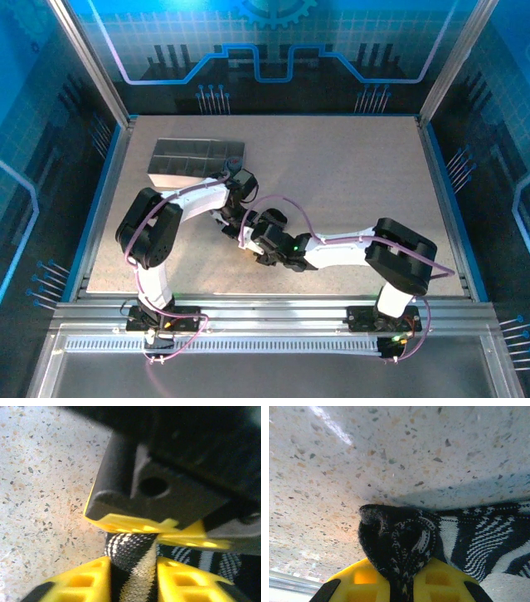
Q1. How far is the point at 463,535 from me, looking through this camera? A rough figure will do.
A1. 9 cm

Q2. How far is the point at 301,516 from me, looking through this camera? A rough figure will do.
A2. 9 cm

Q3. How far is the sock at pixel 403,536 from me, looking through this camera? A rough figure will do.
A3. 8 cm

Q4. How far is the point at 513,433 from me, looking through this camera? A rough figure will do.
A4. 6 cm

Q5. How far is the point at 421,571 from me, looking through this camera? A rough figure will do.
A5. 7 cm

